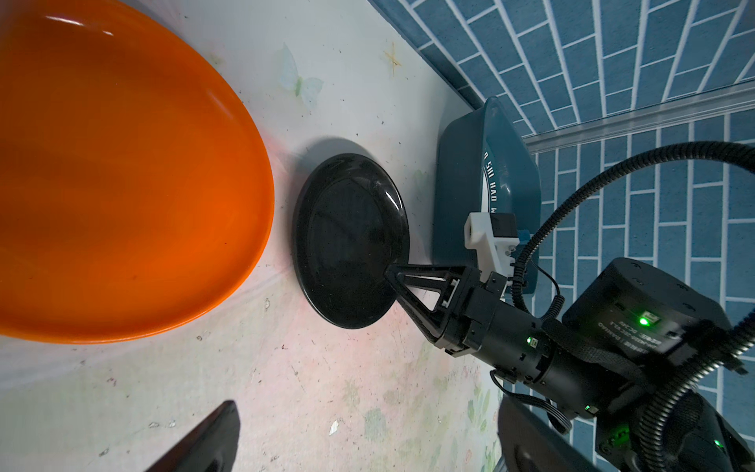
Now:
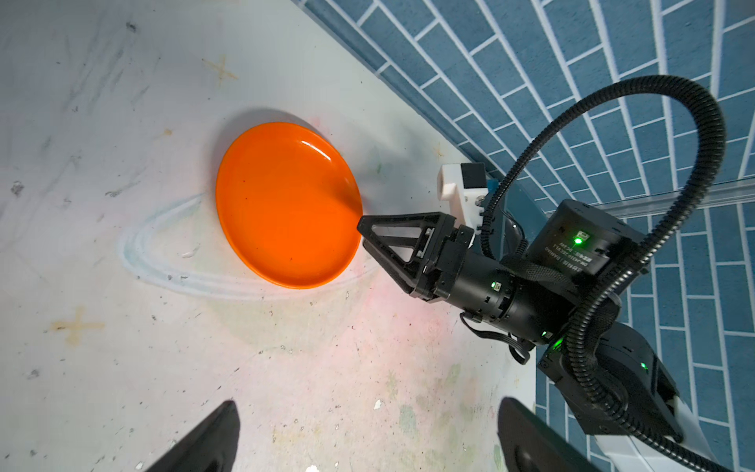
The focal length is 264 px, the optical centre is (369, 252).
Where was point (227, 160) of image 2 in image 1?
out of view
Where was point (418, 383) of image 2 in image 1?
[385, 379]
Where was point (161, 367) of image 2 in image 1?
out of view
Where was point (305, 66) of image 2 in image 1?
out of view
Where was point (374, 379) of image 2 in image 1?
[325, 400]
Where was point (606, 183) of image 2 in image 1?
[592, 100]
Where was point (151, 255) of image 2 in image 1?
out of view
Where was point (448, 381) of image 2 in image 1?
[419, 361]
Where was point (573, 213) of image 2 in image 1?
moved
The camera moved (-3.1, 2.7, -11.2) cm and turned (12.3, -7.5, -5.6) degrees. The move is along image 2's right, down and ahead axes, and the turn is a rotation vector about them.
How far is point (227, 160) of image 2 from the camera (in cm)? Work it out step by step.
Same point in image 1: out of view, so can't triangulate
Estimated depth ~ 22.6 cm
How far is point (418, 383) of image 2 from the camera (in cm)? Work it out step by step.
Same point in image 1: (385, 379)
Lens distortion: small, but non-square pixels can throw off triangulation
Estimated depth ~ 38.0 cm
